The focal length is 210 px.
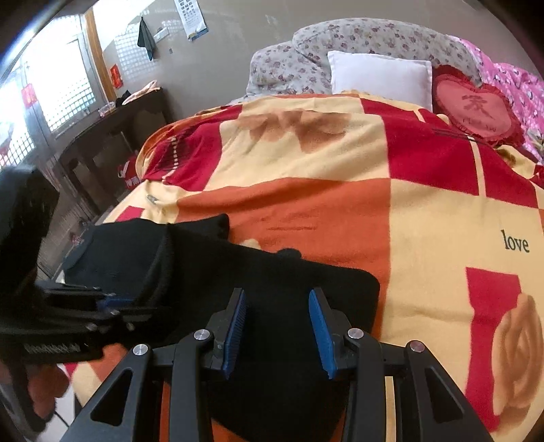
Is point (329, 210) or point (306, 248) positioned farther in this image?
point (329, 210)

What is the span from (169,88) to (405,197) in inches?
73.44

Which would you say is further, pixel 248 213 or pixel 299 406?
pixel 248 213

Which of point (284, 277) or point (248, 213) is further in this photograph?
point (248, 213)

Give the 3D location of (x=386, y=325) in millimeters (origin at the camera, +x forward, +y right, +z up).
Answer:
(125, 80, -60)

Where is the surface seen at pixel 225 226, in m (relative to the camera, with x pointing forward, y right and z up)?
(0.205, -0.048, 0.015)

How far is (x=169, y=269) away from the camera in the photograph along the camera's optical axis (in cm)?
14.2

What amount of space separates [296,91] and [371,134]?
69.6 centimetres

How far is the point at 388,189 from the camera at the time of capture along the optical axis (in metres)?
0.195

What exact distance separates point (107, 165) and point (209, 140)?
2.125 metres

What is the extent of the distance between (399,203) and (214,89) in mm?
1520

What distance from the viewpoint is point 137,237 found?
0.214 m

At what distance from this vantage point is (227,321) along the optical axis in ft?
0.291

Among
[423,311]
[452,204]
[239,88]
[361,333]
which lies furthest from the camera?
[239,88]

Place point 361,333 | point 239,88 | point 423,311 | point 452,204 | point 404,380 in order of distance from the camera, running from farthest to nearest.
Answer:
point 239,88 → point 452,204 → point 423,311 → point 361,333 → point 404,380

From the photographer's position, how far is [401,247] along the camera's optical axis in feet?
0.537

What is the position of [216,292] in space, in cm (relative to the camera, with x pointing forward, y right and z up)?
(14.5, -4.1, -3.7)

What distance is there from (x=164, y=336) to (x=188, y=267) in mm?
58

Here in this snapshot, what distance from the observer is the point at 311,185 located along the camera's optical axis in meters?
0.227

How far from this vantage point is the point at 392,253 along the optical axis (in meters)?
0.162

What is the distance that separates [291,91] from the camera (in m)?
0.722

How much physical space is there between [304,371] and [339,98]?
0.459 meters

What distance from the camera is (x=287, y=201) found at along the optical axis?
0.754ft
